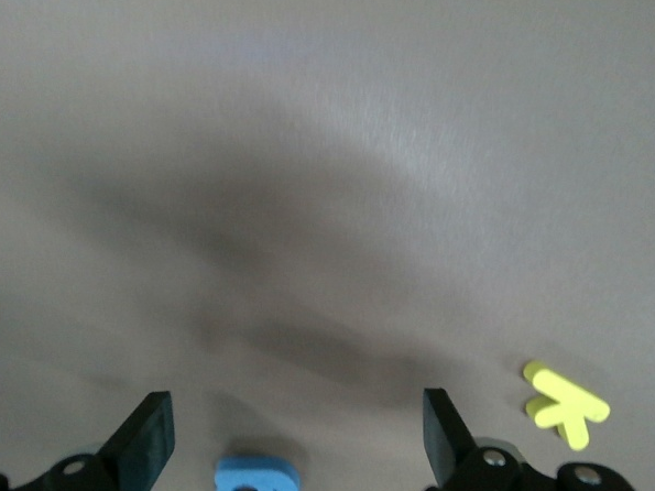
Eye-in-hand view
Question: Give me the depth of the surface at (514, 175).
Answer: 15.8 centimetres

Question: What is the direct line distance between the yellow letter seen at (566, 402) and the surface at (0, 301)?
Answer: 22.4 centimetres

Question: Does the yellow letter seen at (566, 402) appear deeper in the image than the surface at (162, 401)? Return a boolean.
Answer: true

Question: What's the depth to the surface at (0, 301)?
Answer: 16.3 centimetres

Question: Kindly provide the distance between the surface at (360, 265) and the surface at (264, 36).
Answer: 8.9 centimetres

Question: Does the surface at (264, 36) sit beyond the 20 centimetres mark from the camera? Return a boolean.
Answer: false

Question: From where this photo was taken, how far away is the surface at (360, 265)?
Answer: 16.3 centimetres

